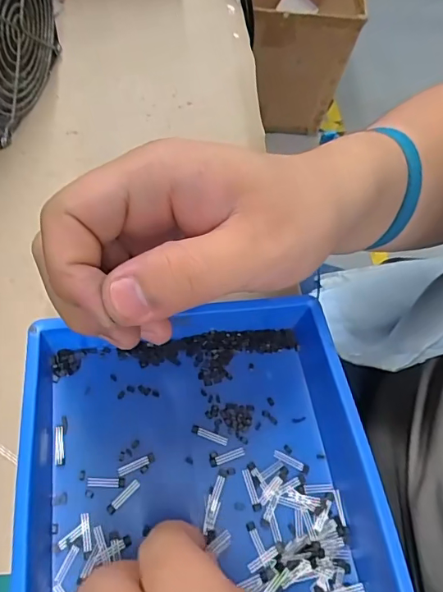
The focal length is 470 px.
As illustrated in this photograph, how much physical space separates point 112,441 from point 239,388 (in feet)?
0.23

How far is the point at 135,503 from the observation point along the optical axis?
22.8 cm

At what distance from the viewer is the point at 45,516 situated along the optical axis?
222 millimetres

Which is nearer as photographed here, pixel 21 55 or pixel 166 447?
pixel 166 447

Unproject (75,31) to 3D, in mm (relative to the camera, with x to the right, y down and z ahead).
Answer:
(-129, -234, 383)

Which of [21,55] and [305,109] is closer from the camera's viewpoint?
[21,55]

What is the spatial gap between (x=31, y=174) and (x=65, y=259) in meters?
0.18

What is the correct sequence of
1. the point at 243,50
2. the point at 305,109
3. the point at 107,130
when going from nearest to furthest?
the point at 107,130, the point at 243,50, the point at 305,109

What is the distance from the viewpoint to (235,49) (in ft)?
1.28

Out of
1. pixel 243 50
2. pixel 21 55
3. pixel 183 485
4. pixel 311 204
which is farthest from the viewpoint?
pixel 243 50

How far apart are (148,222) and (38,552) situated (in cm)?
16.0

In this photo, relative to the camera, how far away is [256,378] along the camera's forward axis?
263 mm

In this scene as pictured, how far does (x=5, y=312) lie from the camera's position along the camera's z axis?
0.867ft

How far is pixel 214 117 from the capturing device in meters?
0.35

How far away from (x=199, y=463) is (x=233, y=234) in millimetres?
129

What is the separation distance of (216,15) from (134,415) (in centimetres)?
35.9

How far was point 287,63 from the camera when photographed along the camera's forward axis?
1.10 meters

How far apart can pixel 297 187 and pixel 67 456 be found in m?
0.17

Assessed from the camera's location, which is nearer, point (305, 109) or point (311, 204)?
point (311, 204)

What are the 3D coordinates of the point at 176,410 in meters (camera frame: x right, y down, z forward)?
(-0.024, 0.059, 0.249)

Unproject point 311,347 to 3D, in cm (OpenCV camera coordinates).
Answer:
(4.8, 2.7, 26.6)

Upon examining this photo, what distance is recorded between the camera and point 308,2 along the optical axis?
1385 mm

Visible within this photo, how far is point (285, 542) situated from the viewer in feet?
0.76
